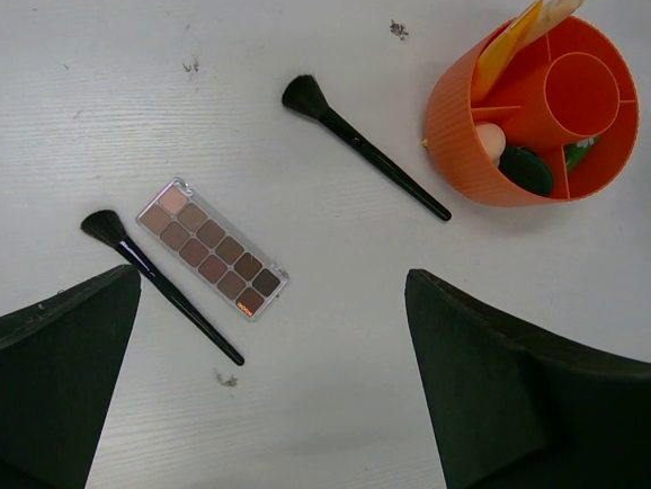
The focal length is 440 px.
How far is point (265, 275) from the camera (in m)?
0.377
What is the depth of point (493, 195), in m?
0.350
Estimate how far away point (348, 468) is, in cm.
38.3
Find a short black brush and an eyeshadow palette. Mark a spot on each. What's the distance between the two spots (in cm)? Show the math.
Short black brush: pixel (304, 97), depth ≈ 38.1 cm
Eyeshadow palette: pixel (212, 247), depth ≈ 37.1 cm
Difference in the image plane ≈ 15.1 cm
Depth difference = 38.1 - 37.1 = 1.0 cm
Straight-line distance = sqrt(difference in the image plane^2 + depth difference^2) = sqrt(15.1^2 + 1.0^2) = 15.1 cm
